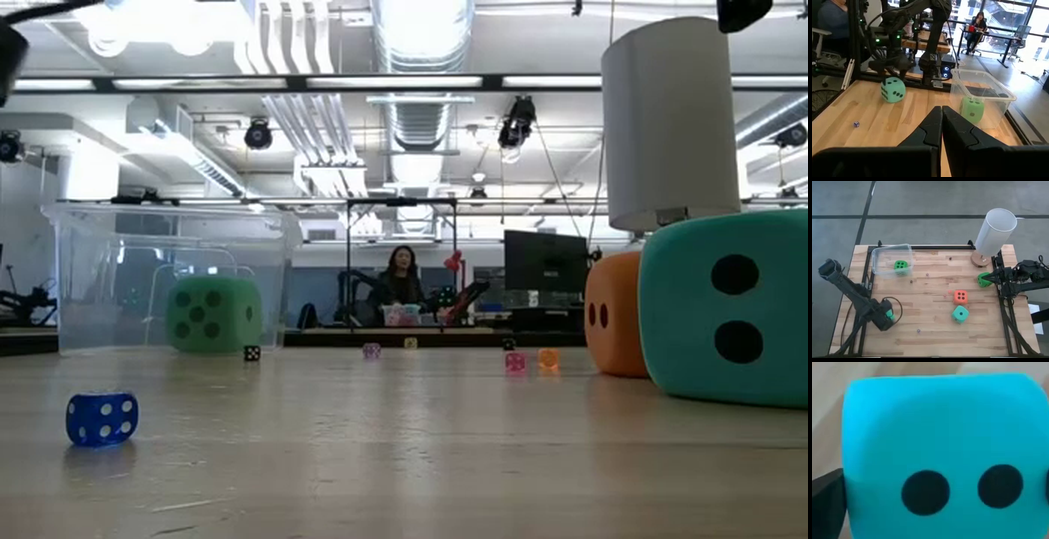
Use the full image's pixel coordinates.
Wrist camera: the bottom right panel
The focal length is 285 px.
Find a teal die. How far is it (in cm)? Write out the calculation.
Position in the image: (946, 486)
Edges: (846, 481), (1046, 475)
Size in the image = sqrt((1046 - 846)**2 + (481 - 475)**2) = 200 px
Physical size ~ 7.1 cm
Distance from the camera = focal length * physical size / size in the image = 285 * 7.1 / 200 = 10.1 cm
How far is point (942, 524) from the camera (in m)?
0.100
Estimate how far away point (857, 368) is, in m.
0.167
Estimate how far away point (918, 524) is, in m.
0.099
